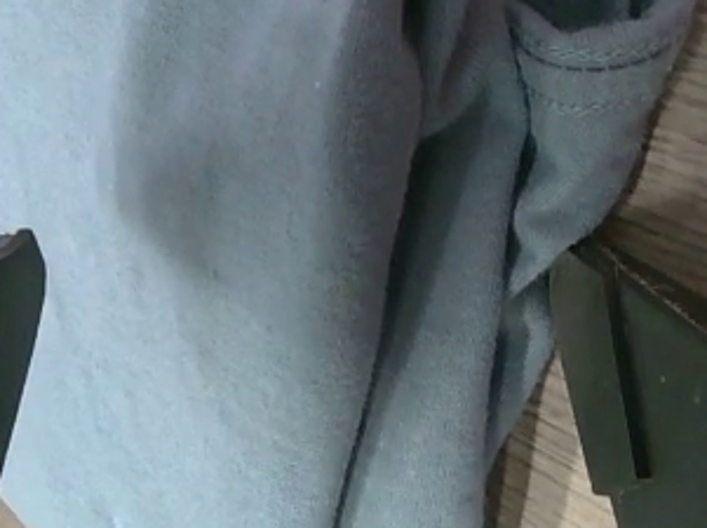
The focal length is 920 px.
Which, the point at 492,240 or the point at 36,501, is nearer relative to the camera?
the point at 492,240

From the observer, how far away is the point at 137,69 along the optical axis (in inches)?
5.67

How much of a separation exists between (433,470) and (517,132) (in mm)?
60

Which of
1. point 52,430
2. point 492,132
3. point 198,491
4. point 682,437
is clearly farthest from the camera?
point 52,430

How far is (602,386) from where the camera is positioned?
13.6 centimetres

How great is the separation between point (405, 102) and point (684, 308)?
4.3cm

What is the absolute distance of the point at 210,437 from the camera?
0.551 feet

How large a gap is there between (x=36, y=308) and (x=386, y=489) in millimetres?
66

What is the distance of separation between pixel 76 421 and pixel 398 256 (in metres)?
0.109

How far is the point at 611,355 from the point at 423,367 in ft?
0.102

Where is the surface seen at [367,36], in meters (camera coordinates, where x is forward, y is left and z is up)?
(0.113, -0.002, 0.029)

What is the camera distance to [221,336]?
0.153 m

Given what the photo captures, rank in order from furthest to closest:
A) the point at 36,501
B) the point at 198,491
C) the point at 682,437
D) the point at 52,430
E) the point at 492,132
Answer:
the point at 36,501, the point at 52,430, the point at 198,491, the point at 492,132, the point at 682,437

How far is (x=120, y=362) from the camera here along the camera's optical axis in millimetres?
185

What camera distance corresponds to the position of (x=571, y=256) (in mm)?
145

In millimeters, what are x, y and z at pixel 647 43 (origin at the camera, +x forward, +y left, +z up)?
(120, -39, 29)

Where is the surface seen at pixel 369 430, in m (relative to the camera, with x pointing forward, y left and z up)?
(0.157, -0.003, -0.027)

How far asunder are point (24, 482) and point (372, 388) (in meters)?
0.147

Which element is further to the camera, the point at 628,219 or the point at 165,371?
the point at 165,371

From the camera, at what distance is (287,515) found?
0.162 m

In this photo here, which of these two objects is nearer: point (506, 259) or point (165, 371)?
point (506, 259)

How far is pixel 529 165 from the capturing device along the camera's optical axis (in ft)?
0.453

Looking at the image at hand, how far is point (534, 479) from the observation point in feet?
0.583
